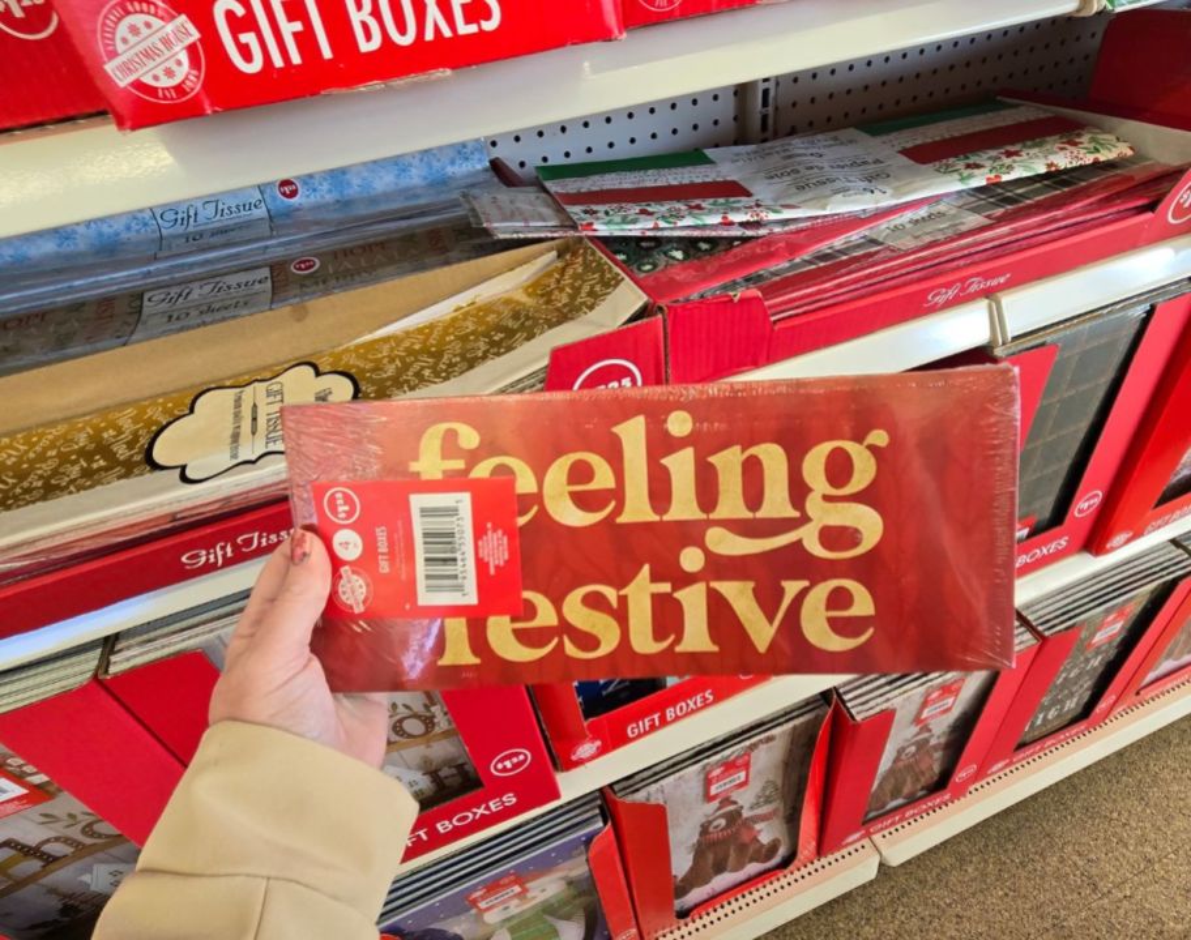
> How far back from the lens is the christmas tree print tissue near x=825, y=170?
Options: 64.4 cm | 107.7 cm | 180.1 cm
64.4 cm
> What is the distance between the christmas tree print tissue near x=825, y=170 and the cellophane wrapped package near x=664, y=529, measured point to point?
Options: 32.6 cm | 4.9 cm | 9.2 cm | 17.3 cm
32.6 cm
> Determine the distance from the spot at pixel x=679, y=495 to the spot at pixel x=769, y=564.
Options: 5.6 cm | 2.6 cm | 12.1 cm | 26.2 cm
5.6 cm
> What depth does the camera see the spot at pixel x=156, y=453 at?
Options: 48.0 cm | 68.9 cm
48.0 cm
> What is the Euclidean distance between the spot at pixel x=156, y=453 and the spot at pixel x=977, y=12?
Options: 47.3 cm | 92.9 cm | 24.1 cm | 182.5 cm
47.3 cm
